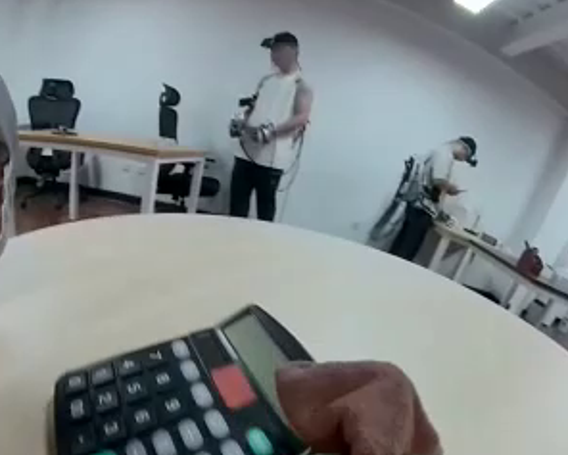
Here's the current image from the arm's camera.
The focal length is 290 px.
depth of the spot at (428, 221):
2474 millimetres
pixel of the calculator:
(171, 398)
